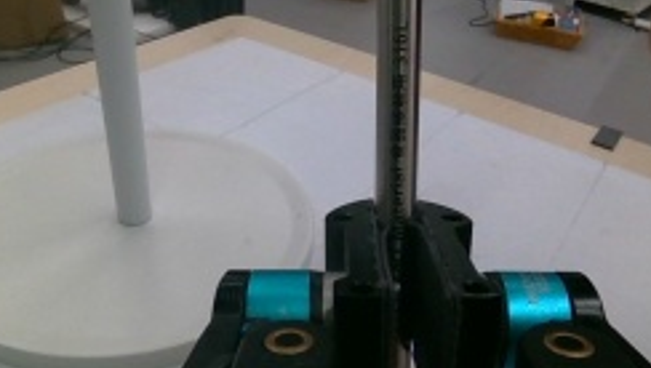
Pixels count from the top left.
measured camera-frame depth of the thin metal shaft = 0.10 metres
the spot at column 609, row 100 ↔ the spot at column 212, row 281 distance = 2.34 metres
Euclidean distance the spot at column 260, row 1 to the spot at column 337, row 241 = 2.99 metres
